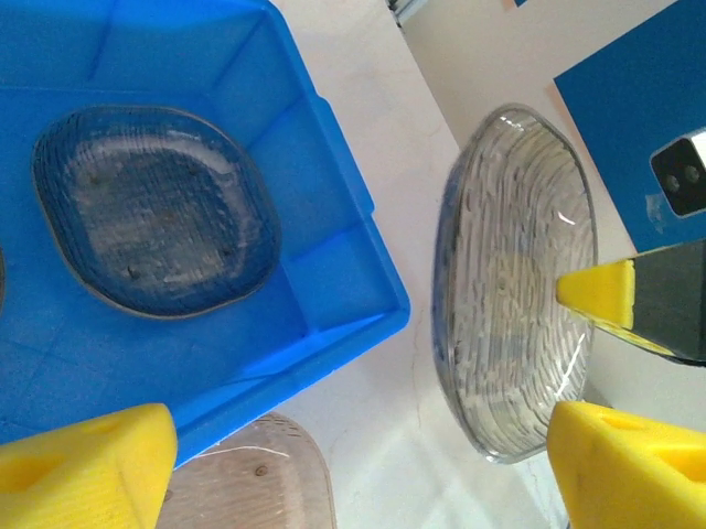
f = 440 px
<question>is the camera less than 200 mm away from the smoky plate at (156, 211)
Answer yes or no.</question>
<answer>No</answer>
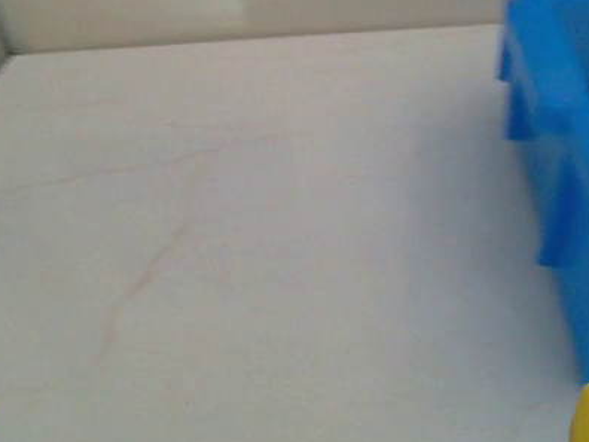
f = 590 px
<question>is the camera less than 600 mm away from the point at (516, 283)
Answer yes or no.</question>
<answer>Yes</answer>
